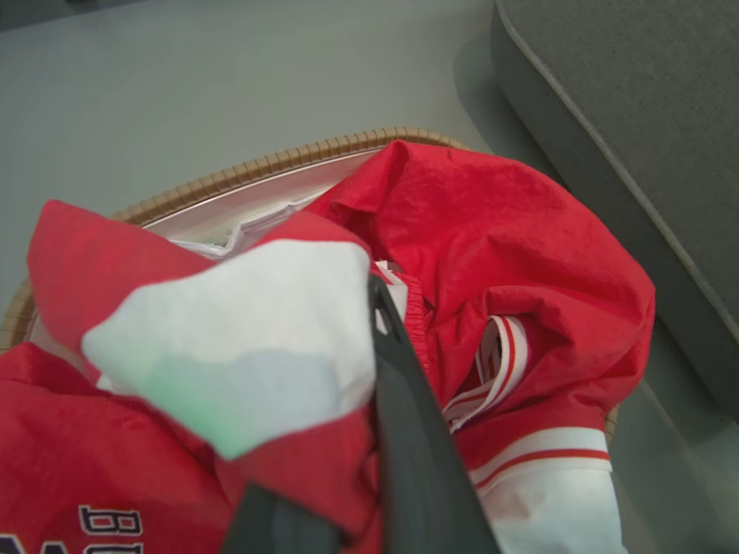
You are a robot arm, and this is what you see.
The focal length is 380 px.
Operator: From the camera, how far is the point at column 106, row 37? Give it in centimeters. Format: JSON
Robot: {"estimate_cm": 38.4}
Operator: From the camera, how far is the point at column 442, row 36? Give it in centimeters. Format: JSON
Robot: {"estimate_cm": 49.5}
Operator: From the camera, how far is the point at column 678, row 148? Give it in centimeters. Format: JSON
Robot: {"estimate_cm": 28.2}
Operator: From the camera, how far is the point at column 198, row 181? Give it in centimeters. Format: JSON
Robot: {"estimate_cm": 20.3}
